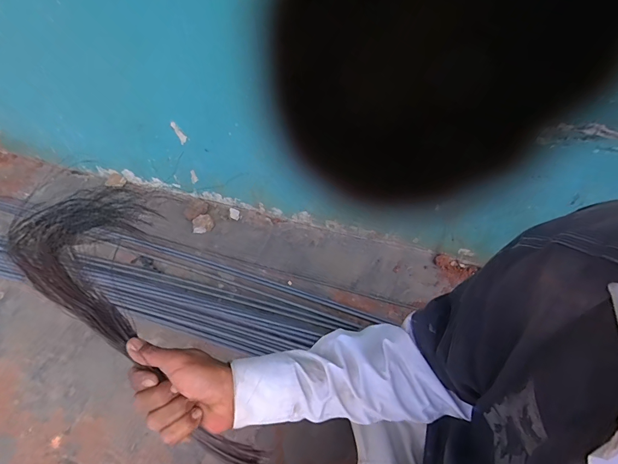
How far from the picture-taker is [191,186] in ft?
4.025

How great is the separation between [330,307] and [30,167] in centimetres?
135.9

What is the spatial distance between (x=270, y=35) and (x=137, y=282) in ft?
2.563

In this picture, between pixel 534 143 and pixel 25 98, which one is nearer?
pixel 534 143

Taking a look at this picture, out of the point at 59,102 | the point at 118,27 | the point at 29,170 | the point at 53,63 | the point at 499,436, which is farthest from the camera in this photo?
the point at 29,170

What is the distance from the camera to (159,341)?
1025 millimetres

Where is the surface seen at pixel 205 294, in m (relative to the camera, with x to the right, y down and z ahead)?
(-0.297, 0.181, 1.056)

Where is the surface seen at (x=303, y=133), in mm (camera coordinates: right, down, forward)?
(-13, -243, 901)

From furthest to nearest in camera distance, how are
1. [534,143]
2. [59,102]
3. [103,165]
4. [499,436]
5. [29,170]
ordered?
1. [29,170]
2. [103,165]
3. [59,102]
4. [534,143]
5. [499,436]

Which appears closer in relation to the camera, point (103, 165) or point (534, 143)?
point (534, 143)

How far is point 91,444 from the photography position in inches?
33.69

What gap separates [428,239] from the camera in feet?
3.444

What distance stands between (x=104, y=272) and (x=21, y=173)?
719 millimetres

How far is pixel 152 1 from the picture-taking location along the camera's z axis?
759 mm

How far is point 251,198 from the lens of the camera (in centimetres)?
117.0

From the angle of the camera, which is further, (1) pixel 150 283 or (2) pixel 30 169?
(2) pixel 30 169

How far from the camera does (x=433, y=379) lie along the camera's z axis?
16.11 inches

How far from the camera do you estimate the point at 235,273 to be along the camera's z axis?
3.573 feet

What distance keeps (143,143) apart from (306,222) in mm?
562

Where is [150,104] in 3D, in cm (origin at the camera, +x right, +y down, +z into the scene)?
(-42.6, -34.2, 98.4)

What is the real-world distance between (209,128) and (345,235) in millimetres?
501

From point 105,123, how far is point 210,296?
2.066 feet

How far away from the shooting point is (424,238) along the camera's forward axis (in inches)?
41.48
